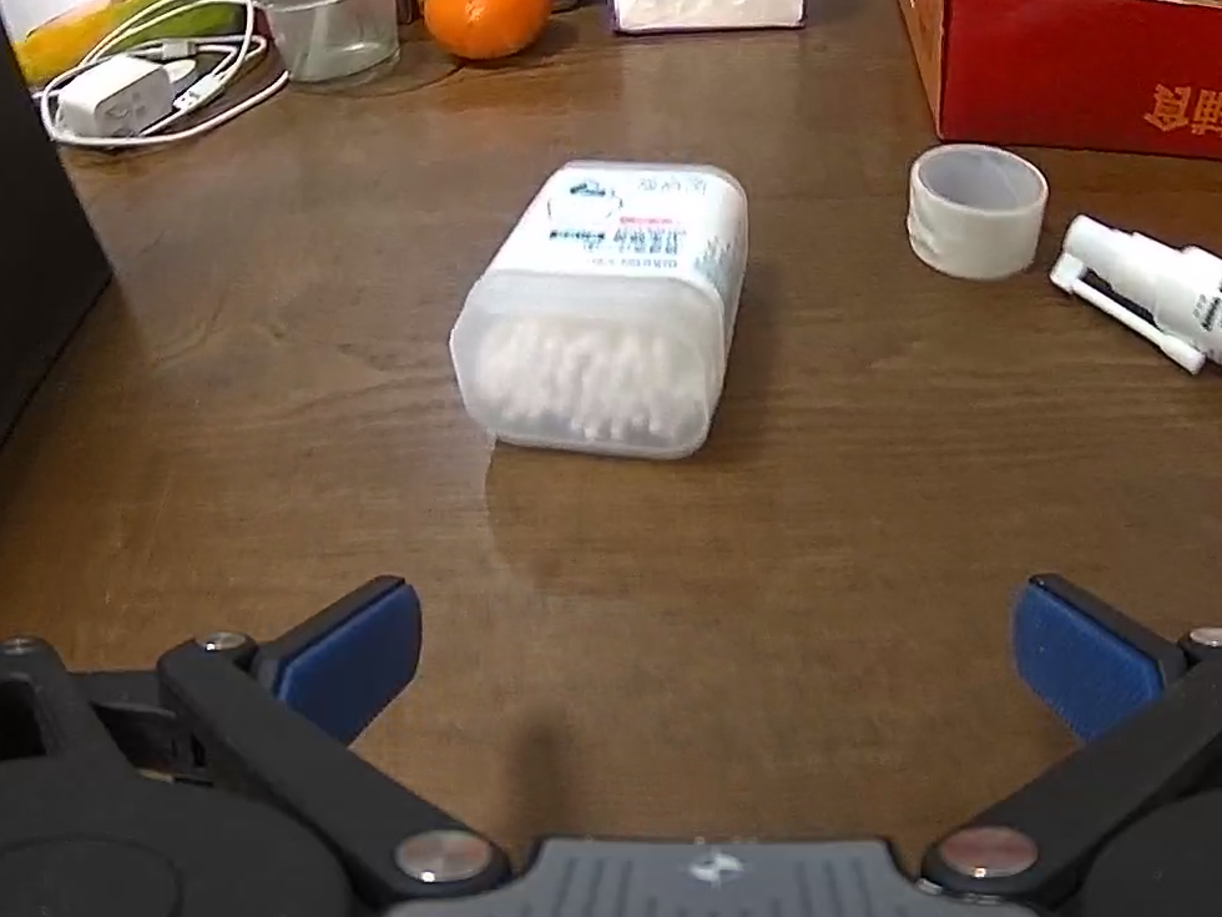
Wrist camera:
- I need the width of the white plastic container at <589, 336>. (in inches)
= 2.5
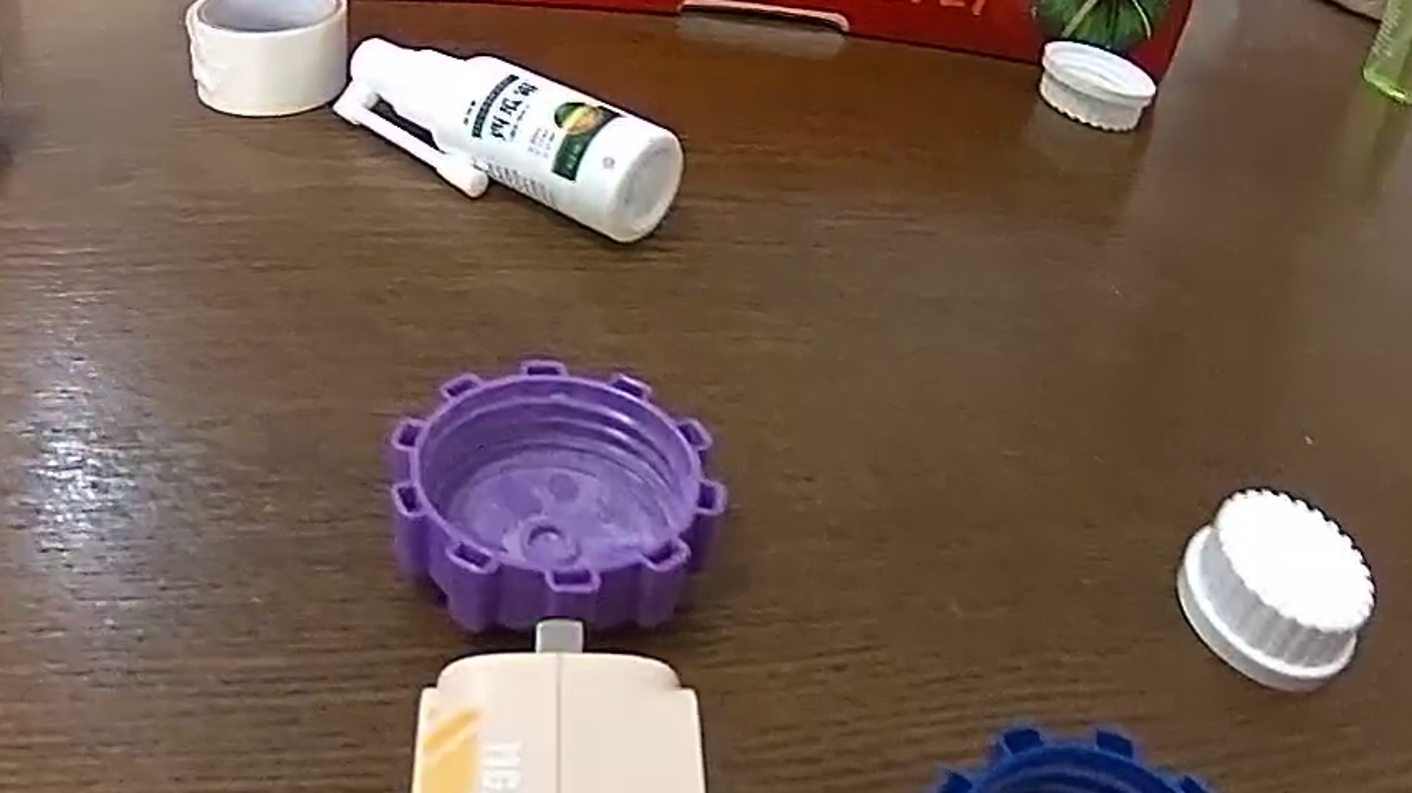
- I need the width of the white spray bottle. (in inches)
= 1.1
